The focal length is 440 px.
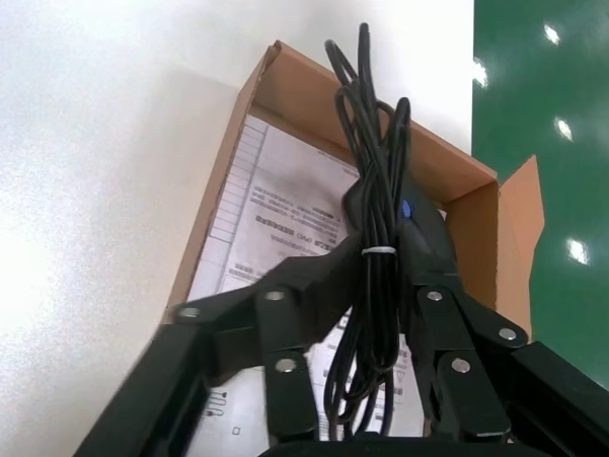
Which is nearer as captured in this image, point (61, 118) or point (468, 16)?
point (61, 118)

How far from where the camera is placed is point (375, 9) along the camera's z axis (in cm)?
33.5

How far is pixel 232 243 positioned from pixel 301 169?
6.3cm

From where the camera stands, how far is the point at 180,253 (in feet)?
0.747

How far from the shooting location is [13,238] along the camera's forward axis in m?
0.203

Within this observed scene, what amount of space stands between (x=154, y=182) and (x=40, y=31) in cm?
9.1

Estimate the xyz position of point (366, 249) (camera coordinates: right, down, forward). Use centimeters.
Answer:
(2.1, 0.7, 14.4)

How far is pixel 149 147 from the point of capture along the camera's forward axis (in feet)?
0.778

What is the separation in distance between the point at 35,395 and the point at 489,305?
22.7cm

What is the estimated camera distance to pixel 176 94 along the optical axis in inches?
9.87

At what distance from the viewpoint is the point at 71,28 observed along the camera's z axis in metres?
0.238

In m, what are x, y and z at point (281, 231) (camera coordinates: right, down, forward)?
(-0.012, 0.002, 0.250)

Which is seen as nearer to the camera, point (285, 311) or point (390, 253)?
point (285, 311)

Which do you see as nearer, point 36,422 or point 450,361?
point 450,361

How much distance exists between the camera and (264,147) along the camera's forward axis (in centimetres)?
26.0

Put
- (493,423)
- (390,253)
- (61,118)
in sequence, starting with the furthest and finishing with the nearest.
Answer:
(61,118)
(390,253)
(493,423)

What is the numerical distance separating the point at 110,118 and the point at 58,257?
0.242 ft

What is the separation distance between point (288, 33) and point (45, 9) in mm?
133

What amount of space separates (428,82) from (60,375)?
30.2 cm

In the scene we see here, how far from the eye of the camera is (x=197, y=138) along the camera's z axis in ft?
0.816

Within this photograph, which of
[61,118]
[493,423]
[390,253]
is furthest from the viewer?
[61,118]

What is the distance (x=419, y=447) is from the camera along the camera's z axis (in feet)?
0.216

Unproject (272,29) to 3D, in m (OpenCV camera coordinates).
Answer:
(-0.020, -0.128, 0.289)
